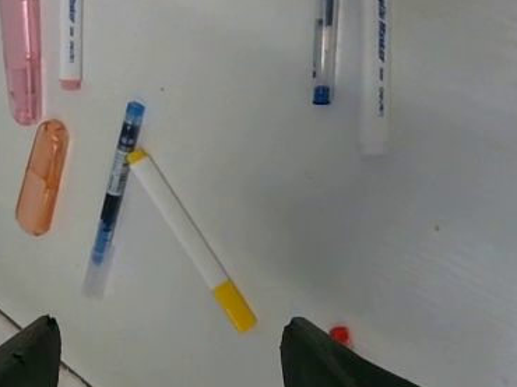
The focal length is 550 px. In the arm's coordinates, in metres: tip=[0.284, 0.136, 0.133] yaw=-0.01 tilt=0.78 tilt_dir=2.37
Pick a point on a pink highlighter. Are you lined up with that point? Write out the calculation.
Pink highlighter: at (20, 0)
Going straight down, the gripper lands at: (353, 206)
Error right in the image ~ -0.210 m
Error up in the image ~ 0.100 m
Image right, in the arm's axes = (cos(yaw), sin(yaw)) = (cos(-0.01), sin(-0.01)) = (1.000, -0.010)
Image up, in the arm's axes = (-sin(yaw), cos(yaw)) = (0.010, 1.000)
Move = error right * image right + error up * image up = -0.210 * (1.000, -0.010) + 0.100 * (0.010, 1.000) = (-0.209, 0.102) m
Goal = tip + move = (0.284, 0.136) + (-0.209, 0.102) = (0.075, 0.238) m
Length of the move = sqrt((-0.209)**2 + 0.102**2) = 0.233 m
Lined up (within 0.02 m)? 0.233 >= 0.02, so no
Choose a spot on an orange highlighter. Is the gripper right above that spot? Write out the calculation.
Orange highlighter: at (38, 196)
Going straight down, the gripper lands at: (353, 206)
Error right in the image ~ -0.211 m
Error up in the image ~ -0.023 m
Image right, in the arm's axes = (cos(yaw), sin(yaw)) = (cos(-0.01), sin(-0.01)) = (1.000, -0.010)
Image up, in the arm's axes = (-sin(yaw), cos(yaw)) = (0.010, 1.000)
Move = error right * image right + error up * image up = -0.211 * (1.000, -0.010) + (-0.023) * (0.010, 1.000) = (-0.211, -0.021) m
Goal = tip + move = (0.284, 0.136) + (-0.211, -0.021) = (0.073, 0.115) m
Length of the move = sqrt((-0.211)**2 + (-0.021)**2) = 0.212 m
Lined up (within 0.02 m)? 0.212 >= 0.02, so no
